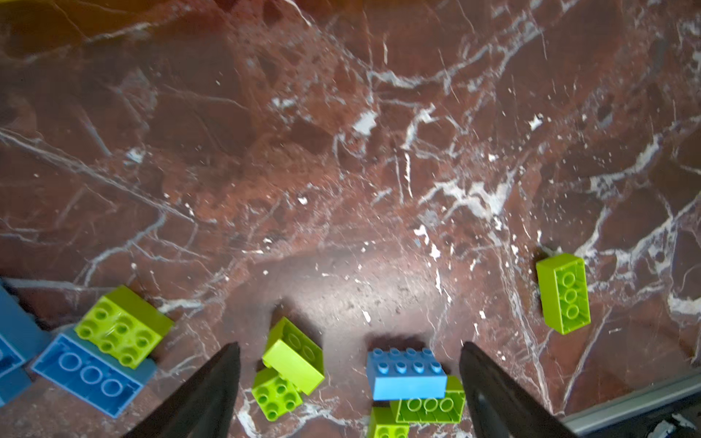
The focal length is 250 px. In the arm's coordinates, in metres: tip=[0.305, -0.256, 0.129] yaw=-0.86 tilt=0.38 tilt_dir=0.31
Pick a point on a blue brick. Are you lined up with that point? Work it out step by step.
Blue brick: pixel (407, 373)
Spot straight below the gripper: (325, 263)
Gap right in the picture ≈ 0.067 m
Gap up in the picture ≈ -0.085 m
Picture right, in the arm's axes = (cos(yaw), sin(yaw)) = (cos(-0.86), sin(-0.86)) = (0.652, -0.758)
Picture up, in the arm's axes = (-sin(yaw), cos(yaw)) = (0.758, 0.652)
Move = gap right · picture right + gap up · picture up = 0.067 · (0.652, -0.758) + (-0.085) · (0.758, 0.652) = (-0.021, -0.106) m
Target = tip + move = (0.305, -0.256) + (-0.021, -0.106) = (0.284, -0.362) m
Distance to move = √((-0.021)² + (-0.106)²) = 0.108 m
Lined up (within 0.02 m)? 0.108 ≥ 0.02, so no
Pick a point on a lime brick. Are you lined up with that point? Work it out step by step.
Lime brick: pixel (432, 406)
Spot straight below the gripper: (325, 263)
Gap right in the picture ≈ 0.095 m
Gap up in the picture ≈ -0.127 m
Picture right, in the arm's axes = (cos(yaw), sin(yaw)) = (cos(-0.86), sin(-0.86)) = (0.652, -0.758)
Picture up, in the arm's axes = (-sin(yaw), cos(yaw)) = (0.758, 0.652)
Move = gap right · picture right + gap up · picture up = 0.095 · (0.652, -0.758) + (-0.127) · (0.758, 0.652) = (-0.034, -0.155) m
Target = tip + move = (0.305, -0.256) + (-0.034, -0.155) = (0.271, -0.411) m
Distance to move = √((-0.034)² + (-0.155)²) = 0.159 m
Lined up (within 0.02 m)? 0.159 ≥ 0.02, so no
